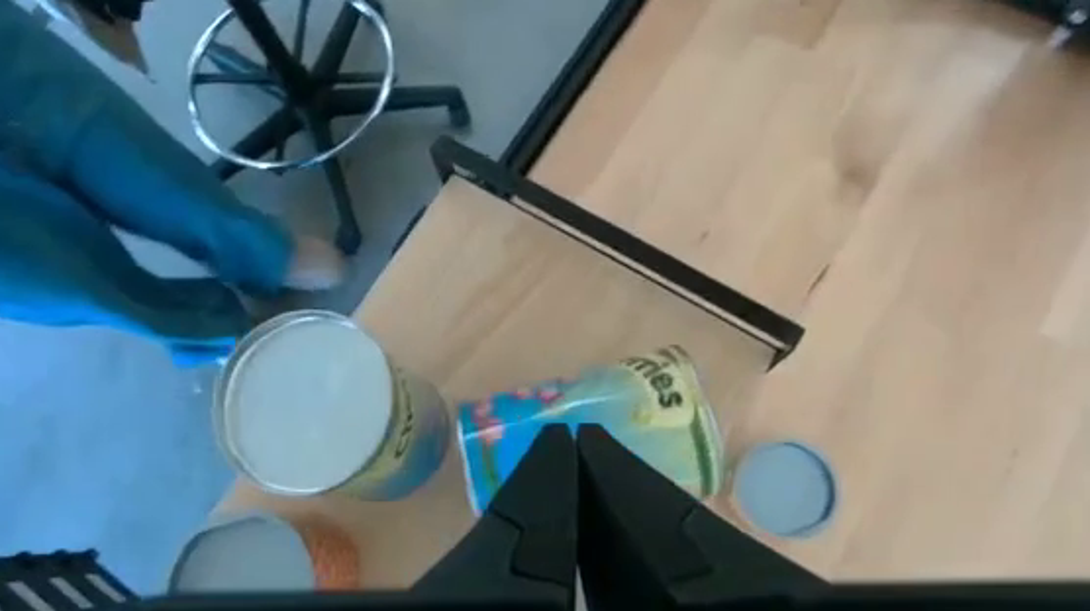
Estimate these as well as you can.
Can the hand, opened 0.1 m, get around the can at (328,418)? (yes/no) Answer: yes
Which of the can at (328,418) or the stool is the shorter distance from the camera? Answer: the can
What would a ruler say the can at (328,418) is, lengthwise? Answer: 0.101 m
